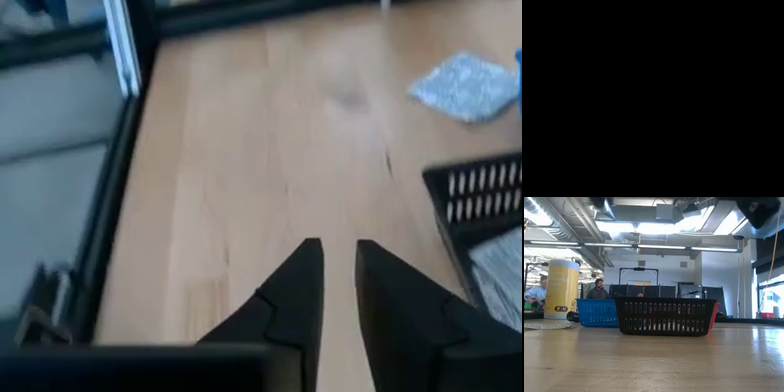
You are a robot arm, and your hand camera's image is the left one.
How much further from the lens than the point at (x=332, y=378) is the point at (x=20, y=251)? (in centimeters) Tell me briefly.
128.9 centimeters.
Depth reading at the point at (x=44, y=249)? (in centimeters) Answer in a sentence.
The camera is 152.4 centimeters from the point at (x=44, y=249).
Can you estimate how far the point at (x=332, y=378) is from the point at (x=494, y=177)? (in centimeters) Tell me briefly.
16.5 centimeters
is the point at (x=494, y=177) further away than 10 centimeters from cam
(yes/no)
Yes.
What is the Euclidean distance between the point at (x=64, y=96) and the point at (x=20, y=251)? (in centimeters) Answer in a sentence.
I get 94.0 centimeters.
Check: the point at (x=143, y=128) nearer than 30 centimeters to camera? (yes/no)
No.
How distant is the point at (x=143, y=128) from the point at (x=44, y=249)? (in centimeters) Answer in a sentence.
It comes to 125.4 centimeters.
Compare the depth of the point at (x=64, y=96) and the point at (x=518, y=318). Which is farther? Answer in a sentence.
The point at (x=64, y=96), it's more distant.
